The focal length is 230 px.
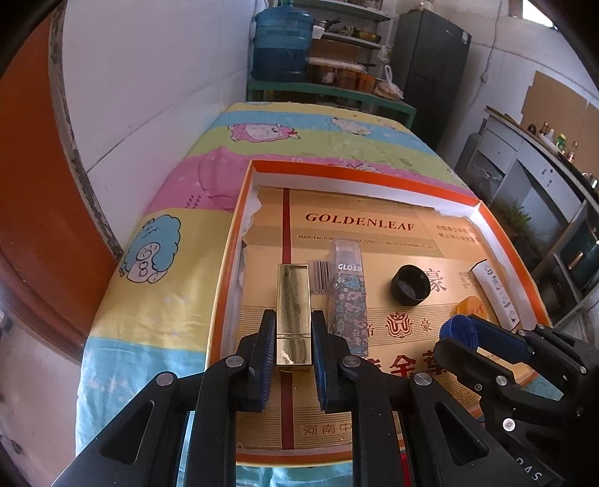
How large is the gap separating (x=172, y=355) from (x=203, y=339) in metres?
0.02

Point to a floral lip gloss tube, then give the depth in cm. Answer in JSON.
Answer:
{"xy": [348, 300], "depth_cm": 13.0}

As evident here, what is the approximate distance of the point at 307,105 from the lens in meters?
0.53

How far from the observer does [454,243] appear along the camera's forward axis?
8.26 inches

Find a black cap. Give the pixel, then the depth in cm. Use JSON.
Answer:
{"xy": [410, 285], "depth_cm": 16.0}

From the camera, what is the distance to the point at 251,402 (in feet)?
0.22

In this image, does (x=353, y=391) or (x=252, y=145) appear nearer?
(x=353, y=391)

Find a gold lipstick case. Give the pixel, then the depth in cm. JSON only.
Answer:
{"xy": [293, 311], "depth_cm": 11.9}

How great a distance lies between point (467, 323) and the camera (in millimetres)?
114

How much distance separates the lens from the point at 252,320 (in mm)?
138

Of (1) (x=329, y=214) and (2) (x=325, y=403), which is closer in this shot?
(2) (x=325, y=403)

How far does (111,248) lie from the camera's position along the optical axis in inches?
6.03

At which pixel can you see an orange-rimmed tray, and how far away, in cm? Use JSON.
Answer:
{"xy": [240, 210], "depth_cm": 16.4}

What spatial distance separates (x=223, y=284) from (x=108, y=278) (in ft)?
0.40

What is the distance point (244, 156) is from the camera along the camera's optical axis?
0.28 meters

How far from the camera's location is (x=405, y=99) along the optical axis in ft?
5.00

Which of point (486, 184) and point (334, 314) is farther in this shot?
point (486, 184)

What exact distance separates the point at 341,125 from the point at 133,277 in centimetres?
46.4

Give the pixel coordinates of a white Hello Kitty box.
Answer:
(496, 292)

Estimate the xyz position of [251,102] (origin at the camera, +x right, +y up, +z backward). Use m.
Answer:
(-0.116, 0.413, -0.514)

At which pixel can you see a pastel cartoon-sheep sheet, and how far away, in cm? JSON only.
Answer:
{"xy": [169, 285], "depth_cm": 14.7}

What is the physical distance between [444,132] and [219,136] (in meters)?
2.42

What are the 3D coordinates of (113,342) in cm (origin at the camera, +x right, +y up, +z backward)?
(-12.2, -5.8, -11.2)
